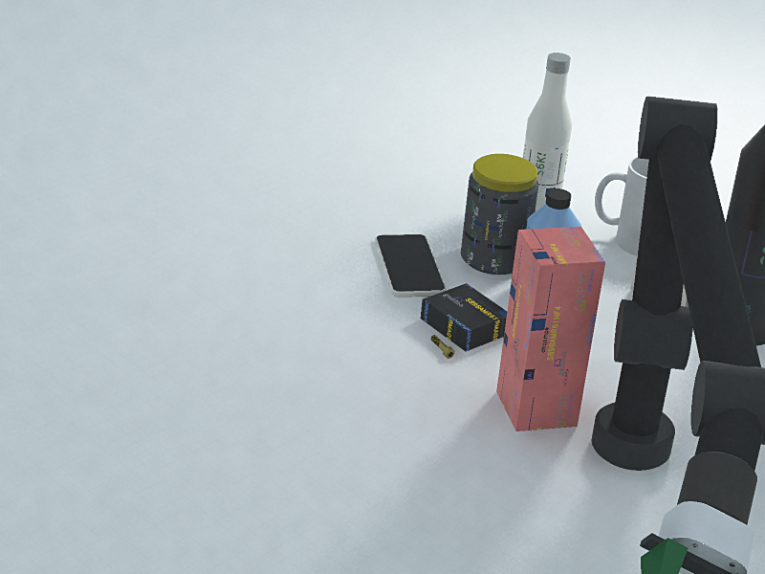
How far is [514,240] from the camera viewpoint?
1.93 m

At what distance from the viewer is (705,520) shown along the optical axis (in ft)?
3.98

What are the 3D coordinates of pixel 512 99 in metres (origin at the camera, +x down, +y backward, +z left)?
(-0.298, -2.425, -0.206)

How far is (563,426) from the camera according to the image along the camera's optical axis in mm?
1682

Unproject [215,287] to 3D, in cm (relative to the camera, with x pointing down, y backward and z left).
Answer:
(0.1, -188.0, 20.5)

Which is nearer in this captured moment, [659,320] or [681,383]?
[659,320]

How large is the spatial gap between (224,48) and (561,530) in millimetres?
1250

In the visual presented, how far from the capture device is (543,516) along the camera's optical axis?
1552mm

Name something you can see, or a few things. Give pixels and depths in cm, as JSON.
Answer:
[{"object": "bottle", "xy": [550, 128], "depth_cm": 200.7}, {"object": "box", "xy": [549, 327], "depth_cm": 160.5}]

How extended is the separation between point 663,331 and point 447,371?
0.30 meters

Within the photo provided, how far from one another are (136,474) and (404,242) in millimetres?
571

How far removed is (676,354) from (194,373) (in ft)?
1.77

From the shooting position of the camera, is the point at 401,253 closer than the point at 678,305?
No

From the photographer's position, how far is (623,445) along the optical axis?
1.61m

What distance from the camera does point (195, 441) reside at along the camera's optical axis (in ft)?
5.30

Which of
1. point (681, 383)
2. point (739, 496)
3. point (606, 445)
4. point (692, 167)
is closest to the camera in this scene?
point (739, 496)

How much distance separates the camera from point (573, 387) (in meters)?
1.66

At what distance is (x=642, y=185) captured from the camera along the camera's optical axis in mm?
1973
